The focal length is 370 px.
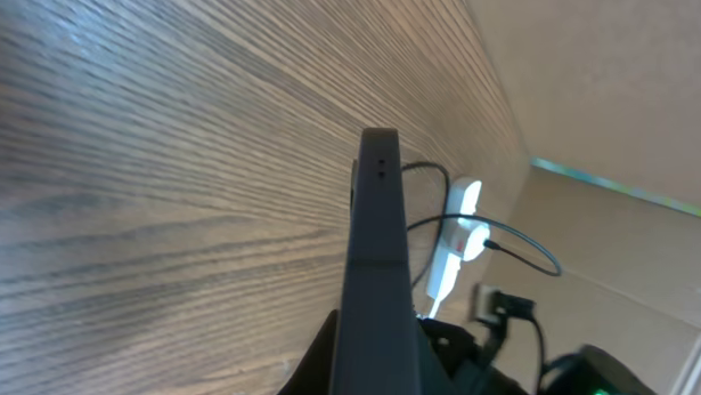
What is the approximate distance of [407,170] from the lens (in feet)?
1.303

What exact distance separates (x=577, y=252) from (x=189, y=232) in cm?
90.1

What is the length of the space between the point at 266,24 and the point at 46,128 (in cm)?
11.5

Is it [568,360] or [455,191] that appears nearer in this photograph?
[568,360]

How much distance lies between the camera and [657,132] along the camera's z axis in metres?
0.486

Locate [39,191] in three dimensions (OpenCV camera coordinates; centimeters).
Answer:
(-12.5, -0.3, 14.9)

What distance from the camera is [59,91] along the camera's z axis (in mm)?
143

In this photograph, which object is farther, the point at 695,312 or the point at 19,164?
the point at 695,312

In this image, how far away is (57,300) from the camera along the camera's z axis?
16.9cm

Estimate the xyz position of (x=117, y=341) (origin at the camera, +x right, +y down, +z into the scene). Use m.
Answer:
(-0.125, 0.078, 0.200)

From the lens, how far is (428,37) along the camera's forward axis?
336mm

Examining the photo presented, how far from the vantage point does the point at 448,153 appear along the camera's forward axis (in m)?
0.470

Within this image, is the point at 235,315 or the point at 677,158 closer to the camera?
the point at 235,315

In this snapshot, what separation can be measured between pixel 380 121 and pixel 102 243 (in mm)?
223

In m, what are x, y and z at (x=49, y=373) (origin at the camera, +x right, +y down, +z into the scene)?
(-0.144, 0.084, 0.178)

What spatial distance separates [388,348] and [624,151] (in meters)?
0.696

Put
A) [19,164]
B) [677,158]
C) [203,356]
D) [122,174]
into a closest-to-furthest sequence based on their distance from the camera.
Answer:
1. [19,164]
2. [122,174]
3. [203,356]
4. [677,158]

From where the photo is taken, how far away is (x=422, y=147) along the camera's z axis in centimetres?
40.6

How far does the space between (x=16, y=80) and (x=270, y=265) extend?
0.182 meters

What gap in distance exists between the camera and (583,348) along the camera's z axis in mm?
319

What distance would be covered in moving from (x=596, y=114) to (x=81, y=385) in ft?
2.028

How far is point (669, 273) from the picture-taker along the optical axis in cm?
76.2

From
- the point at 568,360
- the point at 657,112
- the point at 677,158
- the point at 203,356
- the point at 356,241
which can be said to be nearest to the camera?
the point at 356,241
